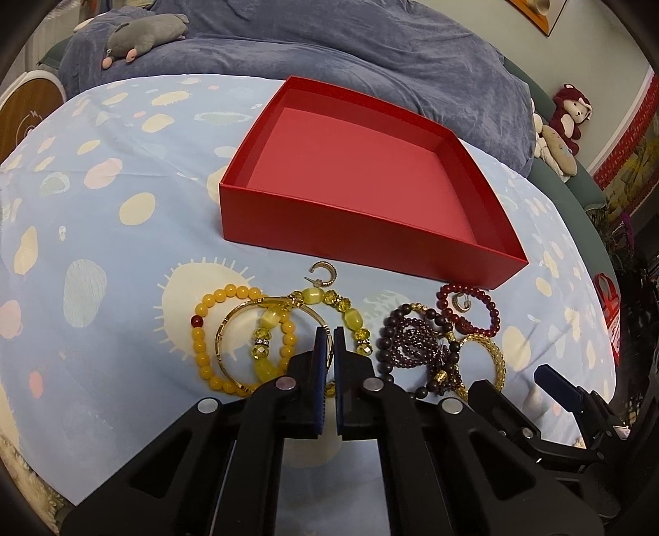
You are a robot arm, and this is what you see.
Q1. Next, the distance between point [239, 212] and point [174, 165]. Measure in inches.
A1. They're about 4.6 in apart.

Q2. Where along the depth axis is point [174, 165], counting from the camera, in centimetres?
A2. 18.4 cm from the camera.

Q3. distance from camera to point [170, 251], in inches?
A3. Maybe 5.7 in.

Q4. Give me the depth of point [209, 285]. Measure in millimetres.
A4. That's 142 mm.

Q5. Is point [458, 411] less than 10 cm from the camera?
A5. yes

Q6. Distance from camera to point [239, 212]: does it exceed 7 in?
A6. no

